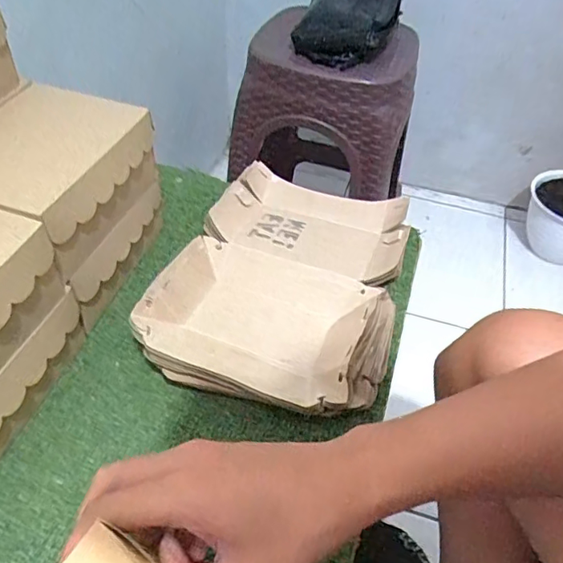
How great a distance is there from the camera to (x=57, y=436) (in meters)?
0.437

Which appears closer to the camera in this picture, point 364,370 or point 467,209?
point 364,370

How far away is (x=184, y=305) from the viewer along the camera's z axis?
0.480m

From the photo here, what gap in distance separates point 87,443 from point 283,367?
170mm

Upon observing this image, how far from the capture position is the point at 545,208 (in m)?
1.197

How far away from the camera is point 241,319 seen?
0.493 m

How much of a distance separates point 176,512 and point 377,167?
0.786 m

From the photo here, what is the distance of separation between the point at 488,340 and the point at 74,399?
355mm

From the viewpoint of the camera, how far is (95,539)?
25.4 cm

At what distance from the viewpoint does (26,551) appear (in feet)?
1.250

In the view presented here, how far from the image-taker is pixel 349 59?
34.22 inches

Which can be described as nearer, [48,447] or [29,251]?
[29,251]

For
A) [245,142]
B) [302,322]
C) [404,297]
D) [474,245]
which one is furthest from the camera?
[474,245]

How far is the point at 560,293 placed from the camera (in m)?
1.268

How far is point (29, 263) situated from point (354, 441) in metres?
0.250

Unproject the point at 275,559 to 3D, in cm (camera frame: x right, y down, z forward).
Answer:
(-0.3, 14.5, 28.1)

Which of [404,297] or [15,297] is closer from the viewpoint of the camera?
[15,297]

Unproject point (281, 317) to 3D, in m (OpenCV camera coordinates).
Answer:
(0.000, 0.033, 0.501)

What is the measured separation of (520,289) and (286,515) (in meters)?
1.157

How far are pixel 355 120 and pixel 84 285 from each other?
0.578 m

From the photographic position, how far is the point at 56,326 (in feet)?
1.423

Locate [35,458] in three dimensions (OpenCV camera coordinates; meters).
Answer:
(-0.194, 0.140, 0.425)

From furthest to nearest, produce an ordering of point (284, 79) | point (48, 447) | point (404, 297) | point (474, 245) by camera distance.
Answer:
point (474, 245) > point (284, 79) > point (404, 297) > point (48, 447)
